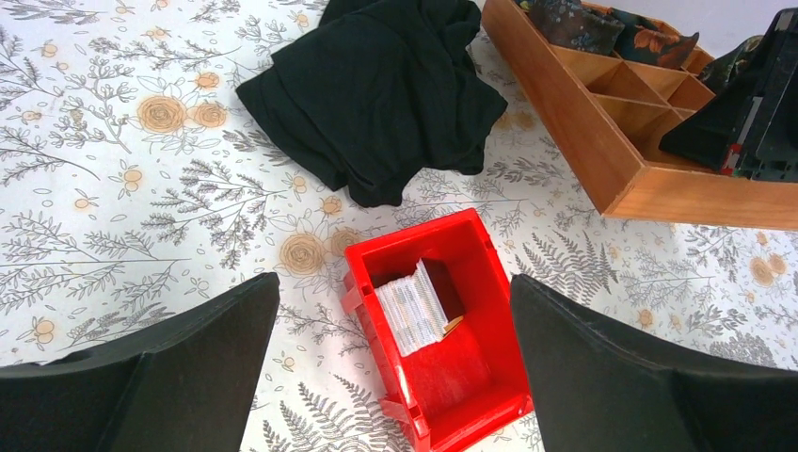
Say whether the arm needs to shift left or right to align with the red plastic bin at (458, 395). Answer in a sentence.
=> From the hand's current position, the red plastic bin is to the right.
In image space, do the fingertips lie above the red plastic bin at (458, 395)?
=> Yes.
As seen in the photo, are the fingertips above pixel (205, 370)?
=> Yes.
